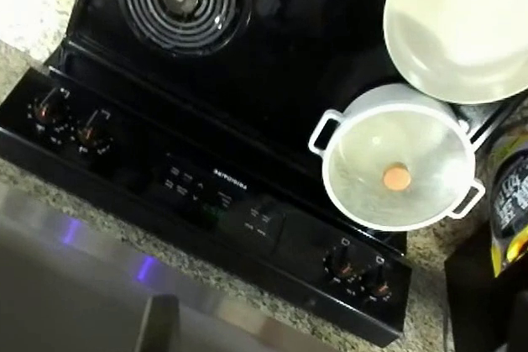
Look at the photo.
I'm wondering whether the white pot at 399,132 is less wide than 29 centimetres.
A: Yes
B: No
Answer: A
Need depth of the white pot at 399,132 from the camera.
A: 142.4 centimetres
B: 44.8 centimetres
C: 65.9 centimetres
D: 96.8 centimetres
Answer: D
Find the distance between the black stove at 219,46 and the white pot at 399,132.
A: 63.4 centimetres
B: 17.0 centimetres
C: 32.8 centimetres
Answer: C
